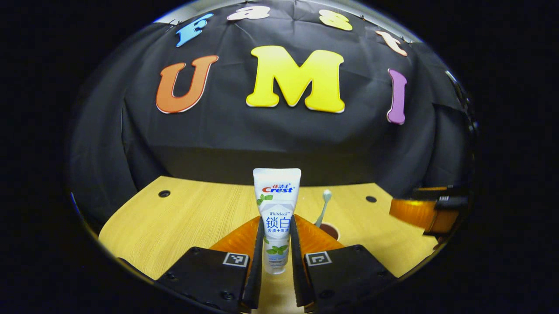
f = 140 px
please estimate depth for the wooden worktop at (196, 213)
about 12.8 inches
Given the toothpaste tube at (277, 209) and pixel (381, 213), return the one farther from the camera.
pixel (381, 213)
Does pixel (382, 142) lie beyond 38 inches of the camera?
nope
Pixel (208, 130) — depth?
about 17.4 inches
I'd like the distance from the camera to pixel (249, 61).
about 14.6 inches
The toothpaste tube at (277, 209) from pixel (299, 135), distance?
about 15.0 inches
